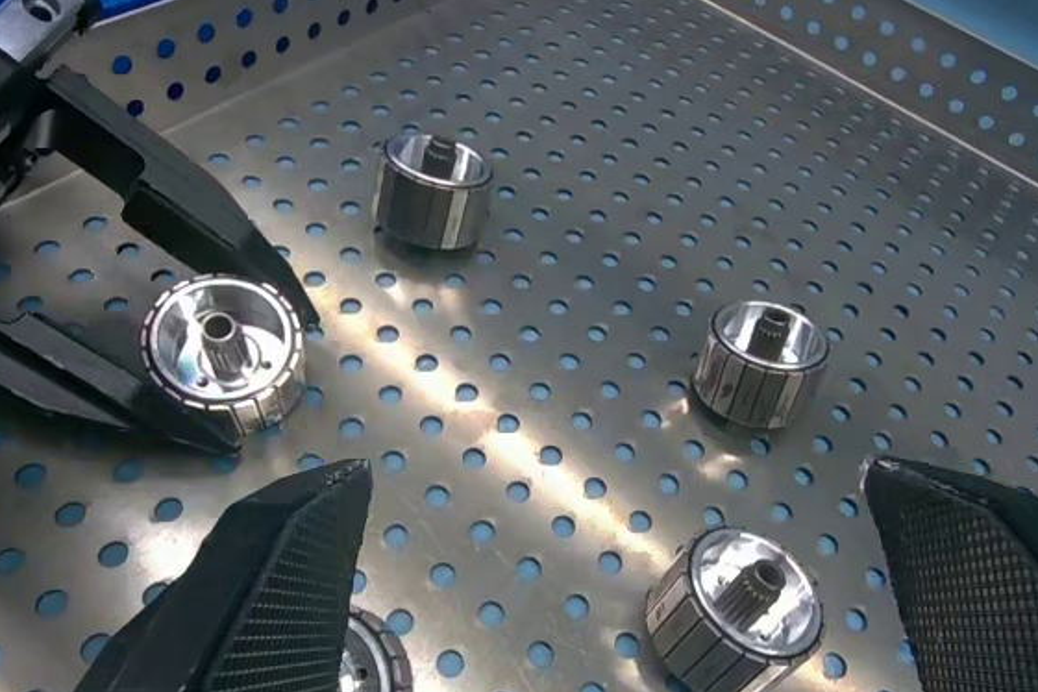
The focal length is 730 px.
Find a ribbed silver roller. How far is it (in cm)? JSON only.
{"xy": [763, 354], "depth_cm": 22.2}
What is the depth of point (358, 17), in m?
0.300
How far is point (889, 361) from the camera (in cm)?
26.6
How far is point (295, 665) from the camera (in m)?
0.074
